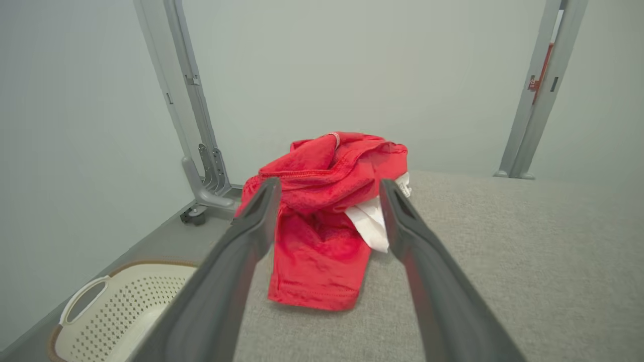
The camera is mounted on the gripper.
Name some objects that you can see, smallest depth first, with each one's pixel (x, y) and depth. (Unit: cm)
- red cloth: [321, 259]; 25.3 cm
- white cloth: [367, 217]; 28.9 cm
- grey metal frame: [530, 121]; 61.9 cm
- grey metal frame: [209, 191]; 96.3 cm

